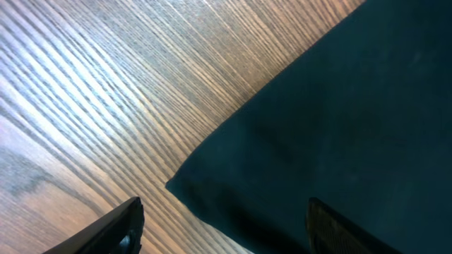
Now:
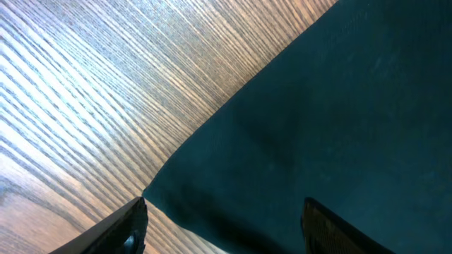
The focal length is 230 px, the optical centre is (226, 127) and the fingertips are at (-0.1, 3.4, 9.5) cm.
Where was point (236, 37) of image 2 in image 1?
[266, 32]
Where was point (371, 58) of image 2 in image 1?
[409, 54]
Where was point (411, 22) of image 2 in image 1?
out of view
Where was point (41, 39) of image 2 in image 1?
[76, 34]
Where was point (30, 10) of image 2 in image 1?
[68, 6]
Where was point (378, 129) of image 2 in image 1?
[410, 130]
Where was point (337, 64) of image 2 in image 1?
[370, 60]
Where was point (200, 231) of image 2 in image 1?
[221, 228]
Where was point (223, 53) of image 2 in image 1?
[252, 48]
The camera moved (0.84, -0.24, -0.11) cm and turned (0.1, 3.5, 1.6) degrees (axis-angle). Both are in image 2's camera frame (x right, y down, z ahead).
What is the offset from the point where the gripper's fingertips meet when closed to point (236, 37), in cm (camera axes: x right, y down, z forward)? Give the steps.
Same point in image 1: (266, 32)
Lens distortion: small
Without the rotation = (266, 32) rotated by (-0.1, -3.5, -1.6) degrees = (249, 32)
Shift in x = 249 − 236 = 13 px
Pixels from centre = 249 − 226 = 23 px
Depth = (focal length × move right − pixels from centre × move ahead) ÷ shift = (230 × 0.84 − 23 × (-0.11)) ÷ 13 = (193.2 − (-2.53)) ÷ 13 = 195.73 ÷ 13 = 15.1 cm
Right of the camera = (x − centre x) × depth ÷ focal length = (236 − 226) × 15.1 ÷ 230 = 0.7 cm
Down from the camera = (y − centre y) × depth ÷ focal length = (37 − 127) × 15.1 ÷ 230 = -5.9 cm
Offset = (right, down, depth) − fingertips = (0.7, -5.9, 15.1) − (-0.1, 3.4, 9.5) = (0.8, -9.3, 5.6) cm
Between the fingers? no
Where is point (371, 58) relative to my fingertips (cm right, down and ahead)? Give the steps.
Same point in image 1: (409, 54)
Lens distortion: small
Without the rotation = (409, 54) rotated by (-0.1, -3.5, -1.6) degrees = (385, 53)
Shift in x = 385 − 371 = 14 px
Pixels from centre = 385 − 226 = 159 px
Depth = (focal length × move right − pixels from centre × move ahead) ÷ shift = (230 × 0.84 − 159 × (-0.11)) ÷ 14 = (193.2 − (-17.49)) ÷ 14 = 210.69 ÷ 14 = 15.0 cm
Right of the camera = (x − centre x) × depth ÷ focal length = (371 − 226) × 15.0 ÷ 230 = 9.5 cm
Down from the camera = (y − centre y) × depth ÷ focal length = (58 − 127) × 15.0 ÷ 230 = -4.5 cm
Offset = (right, down, depth) − fingertips = (9.5, -4.5, 15.0) − (-0.1, 3.4, 9.5) = (9.6, -7.9, 5.5) cm
Between the fingers? no
